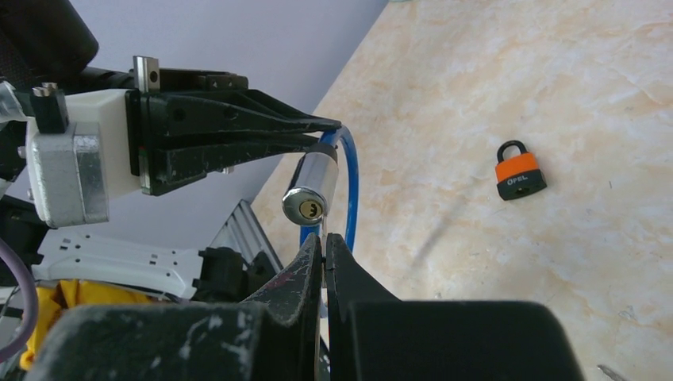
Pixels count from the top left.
Question: in this photo, which way does the cylinder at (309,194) have to slide to end up at the lock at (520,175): right or left?
Answer: Right.

Question: At a 0.01 metres opening, is the cylinder too wide for the gripper fingers? Return a boolean.
Answer: True

Question: Does the lock lie closer to the camera than the cylinder, or farther from it?
Answer: Farther.

